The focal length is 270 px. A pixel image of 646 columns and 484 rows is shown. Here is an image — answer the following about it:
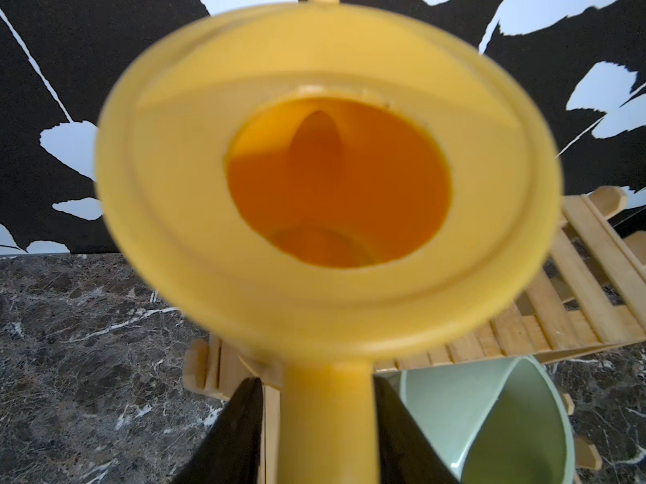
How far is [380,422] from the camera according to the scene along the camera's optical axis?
72 mm

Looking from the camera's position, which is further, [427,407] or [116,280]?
[116,280]

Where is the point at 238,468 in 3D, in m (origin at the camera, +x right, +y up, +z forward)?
(-0.019, -0.048, 0.062)

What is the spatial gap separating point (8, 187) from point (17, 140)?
9.4 cm

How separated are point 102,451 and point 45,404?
0.339 feet

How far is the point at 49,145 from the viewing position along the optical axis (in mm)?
292

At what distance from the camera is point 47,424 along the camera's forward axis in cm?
34.0

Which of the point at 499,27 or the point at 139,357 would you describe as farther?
the point at 139,357

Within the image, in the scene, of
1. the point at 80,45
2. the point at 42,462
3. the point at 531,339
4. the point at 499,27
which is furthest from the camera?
the point at 42,462

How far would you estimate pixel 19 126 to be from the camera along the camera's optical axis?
27.0cm

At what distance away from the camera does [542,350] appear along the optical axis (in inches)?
6.37

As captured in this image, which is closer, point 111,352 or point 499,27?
point 499,27

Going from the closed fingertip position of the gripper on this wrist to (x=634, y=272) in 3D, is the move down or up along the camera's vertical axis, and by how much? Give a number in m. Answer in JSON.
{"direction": "up", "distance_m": 0.029}

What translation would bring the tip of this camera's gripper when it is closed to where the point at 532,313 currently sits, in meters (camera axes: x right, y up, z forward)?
(0.132, 0.007, 0.076)

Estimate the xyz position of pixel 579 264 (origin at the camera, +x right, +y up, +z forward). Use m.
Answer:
(0.172, -0.014, 0.189)

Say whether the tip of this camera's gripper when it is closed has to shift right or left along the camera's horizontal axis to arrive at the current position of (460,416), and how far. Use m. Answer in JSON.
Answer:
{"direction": "right", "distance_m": 0.087}

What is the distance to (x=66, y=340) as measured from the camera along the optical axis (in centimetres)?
38.8

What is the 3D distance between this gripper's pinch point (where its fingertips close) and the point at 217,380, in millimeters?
66

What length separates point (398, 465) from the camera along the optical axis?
2.49 inches

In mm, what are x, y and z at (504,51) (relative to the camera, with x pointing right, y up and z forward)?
(176, 173, 264)

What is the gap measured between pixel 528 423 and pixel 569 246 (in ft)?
0.402

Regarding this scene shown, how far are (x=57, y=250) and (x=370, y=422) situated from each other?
606 mm

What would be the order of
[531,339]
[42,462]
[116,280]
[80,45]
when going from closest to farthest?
[531,339]
[80,45]
[42,462]
[116,280]

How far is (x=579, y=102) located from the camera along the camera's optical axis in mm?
321

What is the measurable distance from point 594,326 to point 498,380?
0.062 metres

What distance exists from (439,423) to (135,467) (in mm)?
372

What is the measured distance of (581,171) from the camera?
426 millimetres
